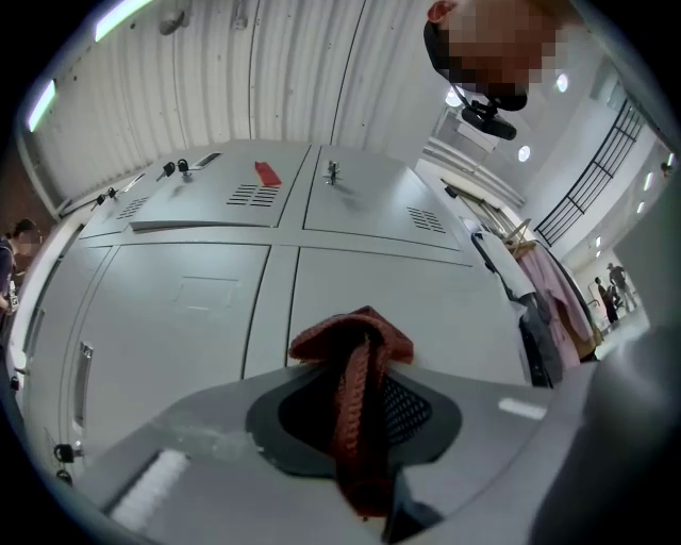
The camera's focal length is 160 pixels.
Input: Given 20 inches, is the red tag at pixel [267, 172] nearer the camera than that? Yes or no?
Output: yes
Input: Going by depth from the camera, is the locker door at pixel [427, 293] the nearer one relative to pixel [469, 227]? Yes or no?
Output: yes
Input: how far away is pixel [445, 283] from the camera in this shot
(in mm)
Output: roughly 184 millimetres
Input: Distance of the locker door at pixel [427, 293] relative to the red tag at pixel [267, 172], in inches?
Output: roughly 13 inches
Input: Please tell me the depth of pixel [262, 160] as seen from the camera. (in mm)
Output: roughly 281 millimetres
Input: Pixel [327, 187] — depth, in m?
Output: roughly 0.25 metres
